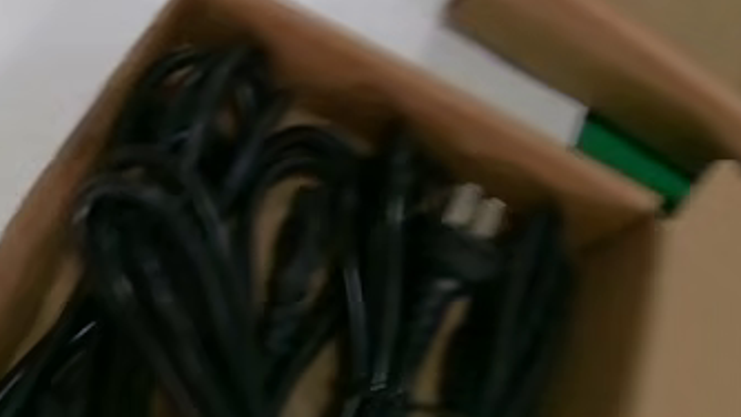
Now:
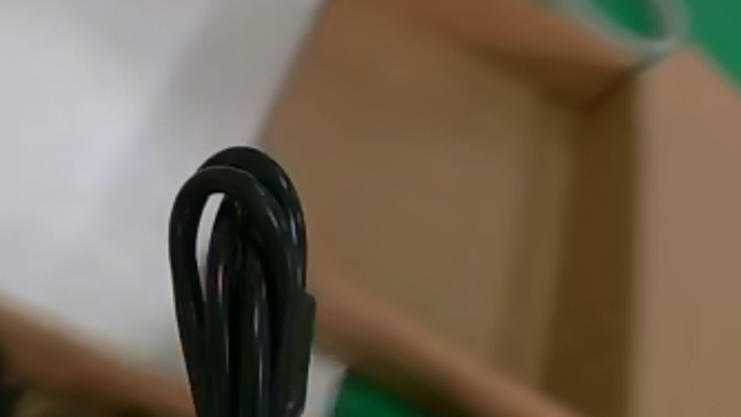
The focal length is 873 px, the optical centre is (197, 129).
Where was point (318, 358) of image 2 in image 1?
[562, 96]
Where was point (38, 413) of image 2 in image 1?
[304, 119]
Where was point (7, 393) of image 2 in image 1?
[279, 94]
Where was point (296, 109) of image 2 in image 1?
out of view
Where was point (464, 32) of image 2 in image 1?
out of view
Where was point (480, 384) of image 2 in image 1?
out of view
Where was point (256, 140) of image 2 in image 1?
out of view
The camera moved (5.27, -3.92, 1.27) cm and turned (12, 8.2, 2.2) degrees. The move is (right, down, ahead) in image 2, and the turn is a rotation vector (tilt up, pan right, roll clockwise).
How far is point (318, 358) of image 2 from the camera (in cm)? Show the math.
Same point in image 1: (562, 96)
Lens distortion: small
With the camera's turn undone = (562, 96) rotated by (-12, -8.2, -2.2) degrees = (428, 267)
Shift in x = 428 - 318 = 110 px
Pixels from centre = 428 - 197 = 231 px
Depth = (focal length * move right - pixels from centre * move ahead) / shift = (873 * 5.27 - 231 * 1.27) / 110 = (4600.71 - 293.37) / 110 = 4307.34 / 110 = 39.2 cm
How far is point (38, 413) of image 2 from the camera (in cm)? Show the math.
Same point in image 1: (304, 119)
Lens distortion: small
With the camera's turn undone = (304, 119) rotated by (-12, -8.2, -2.2) degrees = (182, 302)
Shift in x = 182 - 38 = 144 px
Pixels from centre = 182 - 197 = -15 px
Depth = (focal length * move right - pixels from centre * move ahead) / shift = (873 * 5.27 - (-15) * 1.27) / 144 = (4600.71 - (-19.05)) / 144 = 4619.76 / 144 = 32.1 cm
